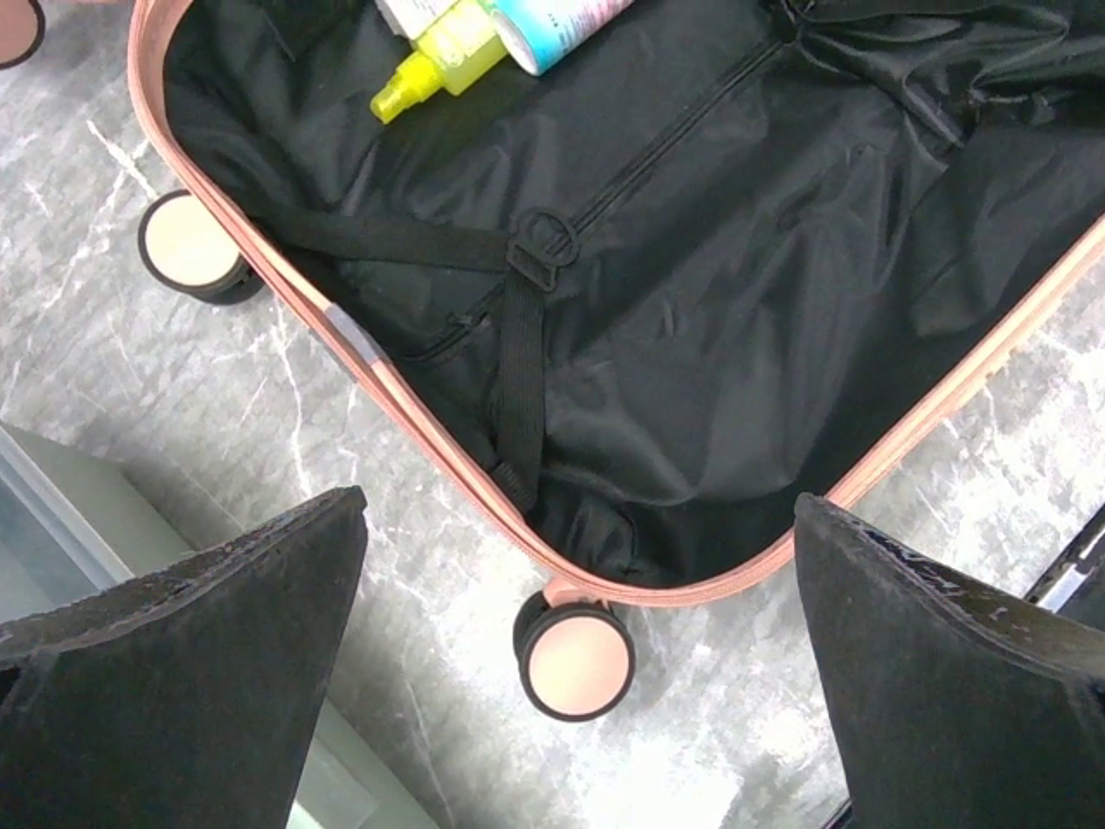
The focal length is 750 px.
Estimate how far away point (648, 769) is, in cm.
38.3
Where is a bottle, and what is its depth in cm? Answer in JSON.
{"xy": [458, 47], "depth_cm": 42.3}
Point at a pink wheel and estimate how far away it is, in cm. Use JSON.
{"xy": [574, 643], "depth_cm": 34.1}
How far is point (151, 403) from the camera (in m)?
0.421
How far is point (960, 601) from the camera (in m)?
0.090
